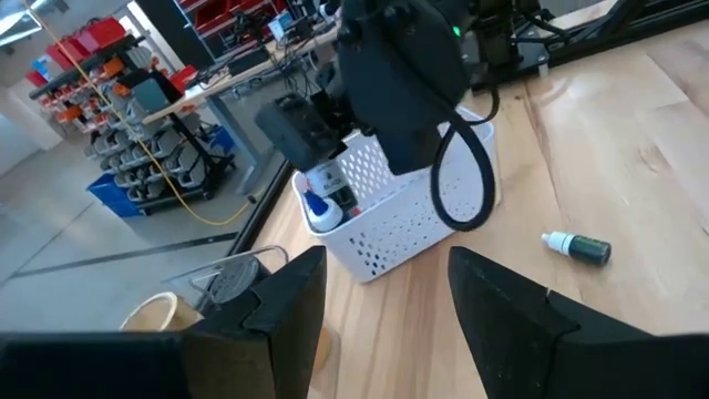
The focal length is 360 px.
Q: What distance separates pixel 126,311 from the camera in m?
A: 2.16m.
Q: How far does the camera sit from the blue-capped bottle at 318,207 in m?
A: 0.31m.
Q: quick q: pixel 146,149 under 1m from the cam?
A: Nope.
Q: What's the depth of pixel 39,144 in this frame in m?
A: 4.59m.
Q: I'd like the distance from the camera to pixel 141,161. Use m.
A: 2.75m.
